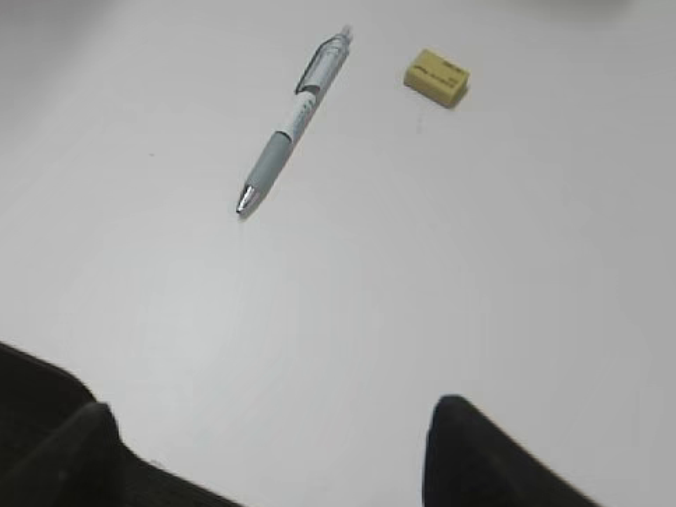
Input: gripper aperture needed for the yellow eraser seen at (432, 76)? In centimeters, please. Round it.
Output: 2 cm.
